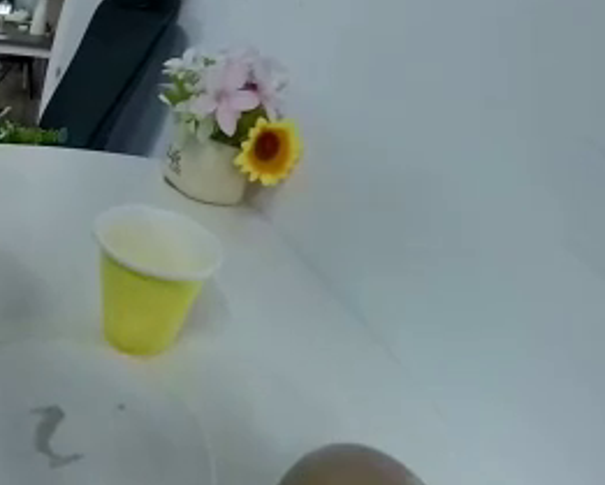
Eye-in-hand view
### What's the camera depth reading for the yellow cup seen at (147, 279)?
167 mm.

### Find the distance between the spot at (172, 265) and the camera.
204 mm.

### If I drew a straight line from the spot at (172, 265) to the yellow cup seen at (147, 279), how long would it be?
37 mm.

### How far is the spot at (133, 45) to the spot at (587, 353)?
859 mm.

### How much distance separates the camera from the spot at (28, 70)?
3035 mm.

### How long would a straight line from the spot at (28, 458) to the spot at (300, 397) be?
183 mm.

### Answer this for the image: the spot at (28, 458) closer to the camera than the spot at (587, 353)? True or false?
True.

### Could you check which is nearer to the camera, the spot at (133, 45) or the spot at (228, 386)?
The spot at (228, 386).

